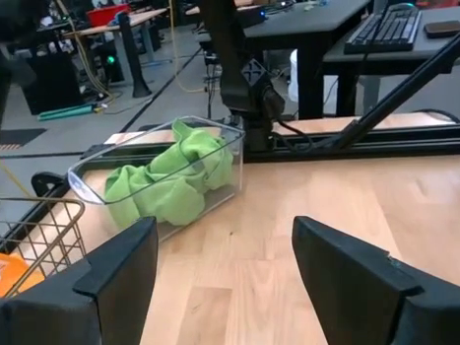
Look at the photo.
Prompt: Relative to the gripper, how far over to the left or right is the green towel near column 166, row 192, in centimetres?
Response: left 5.2cm

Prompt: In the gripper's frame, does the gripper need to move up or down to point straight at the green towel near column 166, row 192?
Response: down

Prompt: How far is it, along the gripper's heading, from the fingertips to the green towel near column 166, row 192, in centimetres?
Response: 31.3cm

